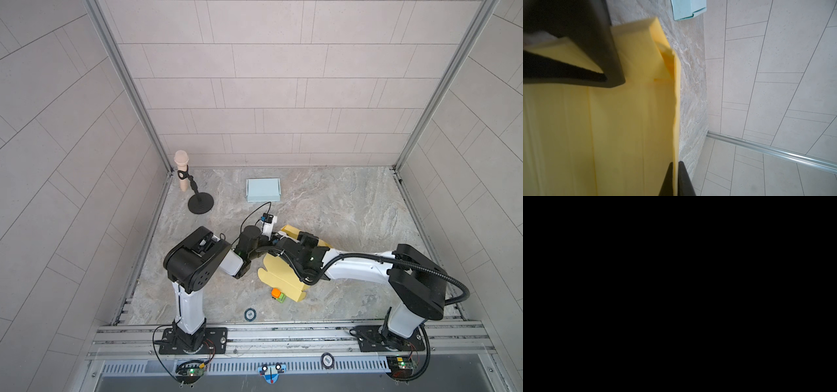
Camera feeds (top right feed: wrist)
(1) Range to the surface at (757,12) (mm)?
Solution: 350 mm
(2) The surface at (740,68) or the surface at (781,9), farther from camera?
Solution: The surface at (740,68)
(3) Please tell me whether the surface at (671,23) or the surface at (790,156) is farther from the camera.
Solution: The surface at (790,156)
